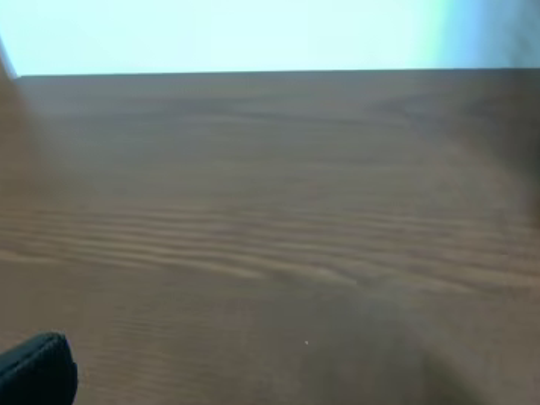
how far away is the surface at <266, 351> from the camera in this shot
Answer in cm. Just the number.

28.7

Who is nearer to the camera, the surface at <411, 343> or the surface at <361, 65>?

surface at <411, 343>

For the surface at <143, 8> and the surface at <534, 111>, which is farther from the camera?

surface at <143, 8>

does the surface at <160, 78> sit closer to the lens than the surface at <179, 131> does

No.

